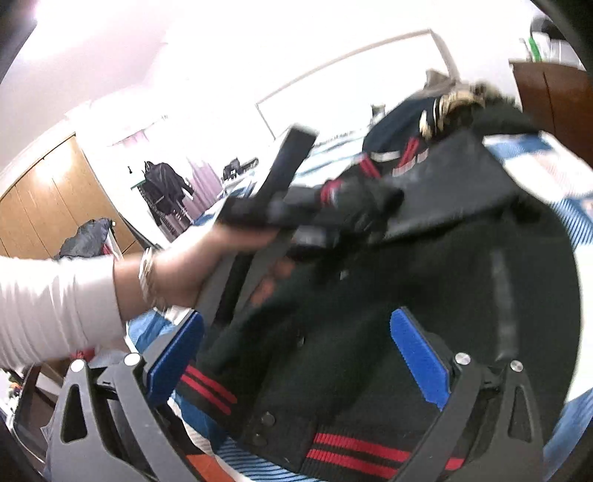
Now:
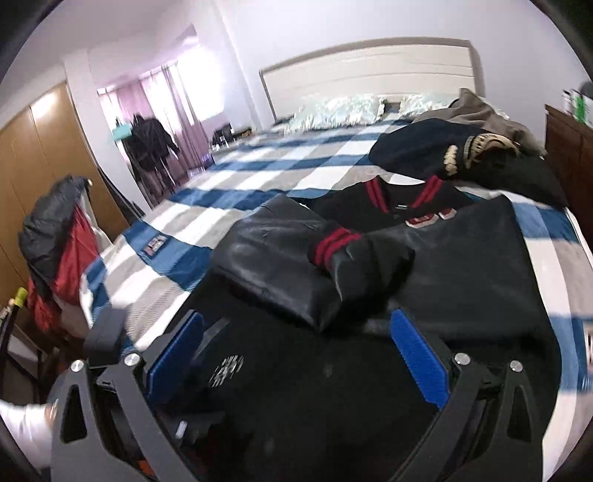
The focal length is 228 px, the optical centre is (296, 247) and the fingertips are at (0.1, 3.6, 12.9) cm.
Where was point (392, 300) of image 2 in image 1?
[391, 220]
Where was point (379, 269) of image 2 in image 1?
[373, 197]
